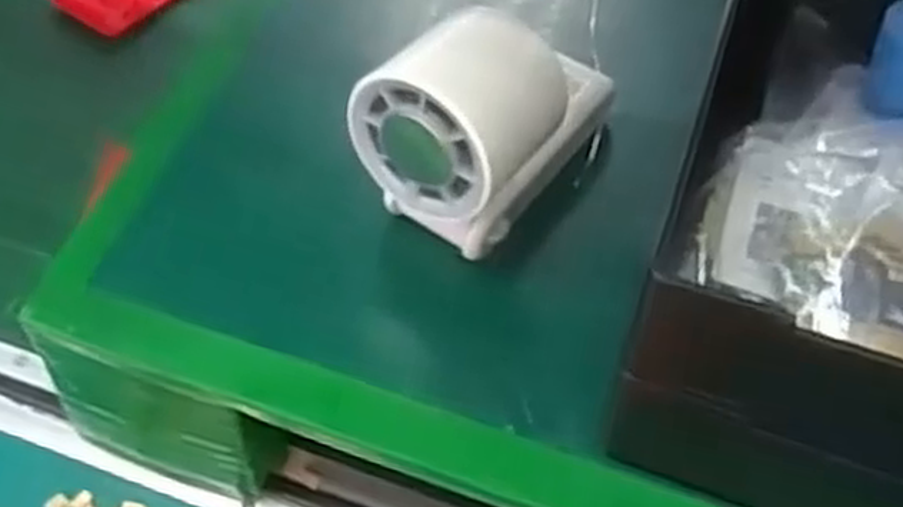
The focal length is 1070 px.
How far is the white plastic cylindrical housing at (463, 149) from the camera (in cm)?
42.8
